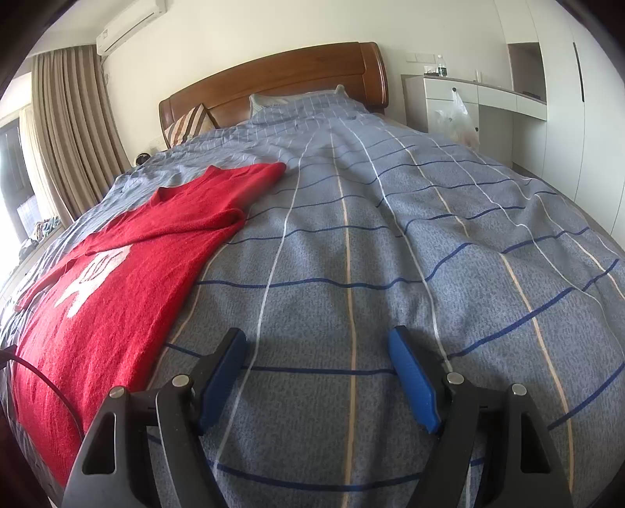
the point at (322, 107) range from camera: 1.117 m
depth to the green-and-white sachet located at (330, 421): Not visible
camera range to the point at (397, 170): 0.224 m
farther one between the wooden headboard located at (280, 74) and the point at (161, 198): The wooden headboard located at (280, 74)
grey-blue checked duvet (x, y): (390, 242)
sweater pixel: (117, 282)
